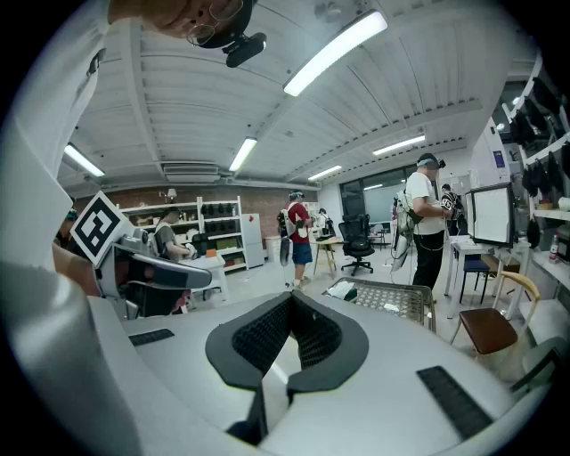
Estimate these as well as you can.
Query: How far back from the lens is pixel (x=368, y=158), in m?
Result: 3.682 m
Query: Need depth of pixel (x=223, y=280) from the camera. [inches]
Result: 54.7 in
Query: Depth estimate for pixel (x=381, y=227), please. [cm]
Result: 382.4 cm
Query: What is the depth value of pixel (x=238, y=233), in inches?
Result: 135.7 in
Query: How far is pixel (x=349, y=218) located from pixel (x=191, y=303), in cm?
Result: 339.0 cm
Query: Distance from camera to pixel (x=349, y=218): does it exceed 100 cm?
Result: yes
